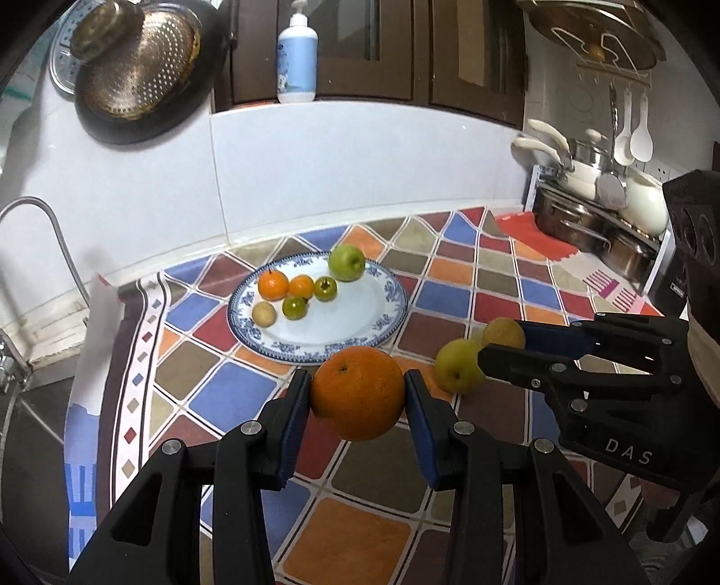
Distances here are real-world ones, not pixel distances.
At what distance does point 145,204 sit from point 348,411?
39.9 cm

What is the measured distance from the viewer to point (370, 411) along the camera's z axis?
0.100 meters

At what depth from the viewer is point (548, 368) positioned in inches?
3.96

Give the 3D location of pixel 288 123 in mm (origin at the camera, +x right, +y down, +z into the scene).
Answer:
(-97, -259, 323)

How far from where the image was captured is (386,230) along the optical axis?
458mm

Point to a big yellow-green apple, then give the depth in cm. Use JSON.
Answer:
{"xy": [457, 366], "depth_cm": 21.5}

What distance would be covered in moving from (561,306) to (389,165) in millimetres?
363

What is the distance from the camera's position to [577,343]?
116mm

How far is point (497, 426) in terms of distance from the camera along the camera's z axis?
0.203m

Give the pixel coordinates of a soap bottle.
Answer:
(296, 52)

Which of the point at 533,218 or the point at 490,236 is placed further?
the point at 533,218

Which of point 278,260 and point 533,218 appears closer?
point 278,260

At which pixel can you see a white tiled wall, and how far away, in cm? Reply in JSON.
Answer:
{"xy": [360, 162], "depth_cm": 40.6}

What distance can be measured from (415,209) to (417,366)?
1.112ft

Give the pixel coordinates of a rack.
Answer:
[594,203]

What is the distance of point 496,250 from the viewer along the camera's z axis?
0.474 m

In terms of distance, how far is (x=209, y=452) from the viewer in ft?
0.224

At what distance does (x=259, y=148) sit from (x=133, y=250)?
0.809ft

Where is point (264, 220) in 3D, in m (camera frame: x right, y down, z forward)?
(-0.142, -0.132, 0.396)

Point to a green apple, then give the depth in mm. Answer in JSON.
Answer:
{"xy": [345, 262], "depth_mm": 352}

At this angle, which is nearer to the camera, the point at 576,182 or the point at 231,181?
the point at 231,181

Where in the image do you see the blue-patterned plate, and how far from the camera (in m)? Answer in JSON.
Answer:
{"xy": [360, 333], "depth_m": 0.289}

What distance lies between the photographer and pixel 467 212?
1.719ft
